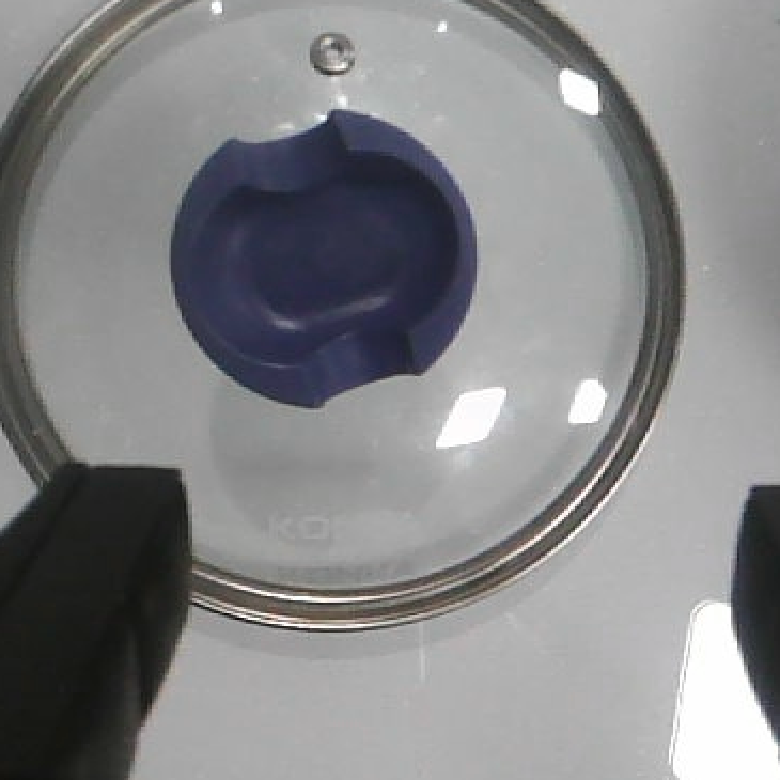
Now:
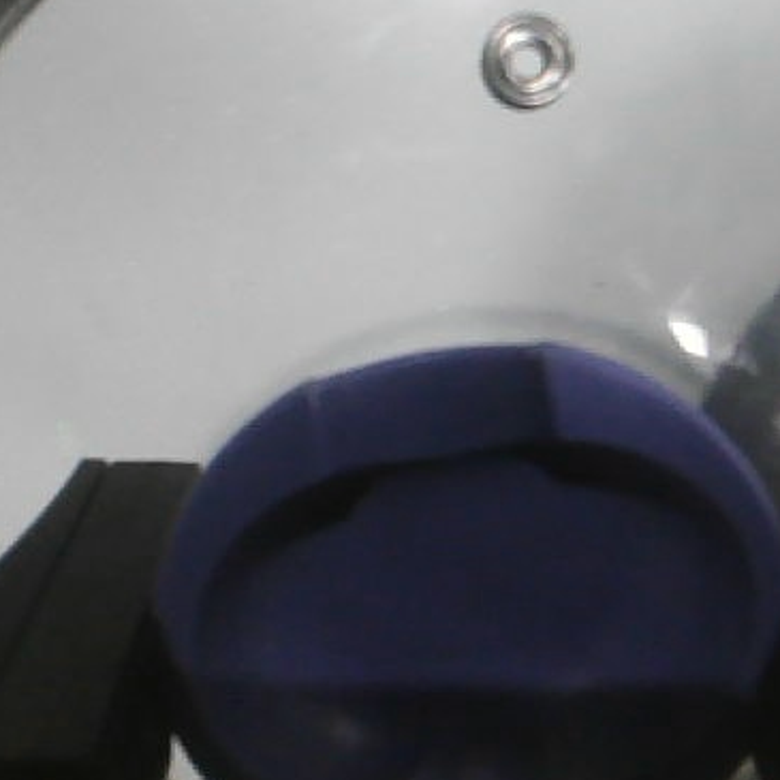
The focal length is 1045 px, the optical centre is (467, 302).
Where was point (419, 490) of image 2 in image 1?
moved
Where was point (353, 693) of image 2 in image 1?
moved
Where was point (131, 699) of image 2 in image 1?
on the gripper
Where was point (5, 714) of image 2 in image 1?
on the gripper
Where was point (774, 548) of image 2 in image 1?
on the gripper
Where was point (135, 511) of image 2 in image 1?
on the gripper
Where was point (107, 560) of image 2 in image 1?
on the gripper
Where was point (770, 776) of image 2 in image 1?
on the gripper
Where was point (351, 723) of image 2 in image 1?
moved
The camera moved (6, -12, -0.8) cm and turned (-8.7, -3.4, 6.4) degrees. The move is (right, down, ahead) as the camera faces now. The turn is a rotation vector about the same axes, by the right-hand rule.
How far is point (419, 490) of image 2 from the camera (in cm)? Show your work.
Same point in image 1: it moved, so can't triangulate
Depth ≈ 8.5 cm
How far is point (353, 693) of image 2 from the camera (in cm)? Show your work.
Same point in image 1: it moved, so can't triangulate
Depth ≈ 8.8 cm
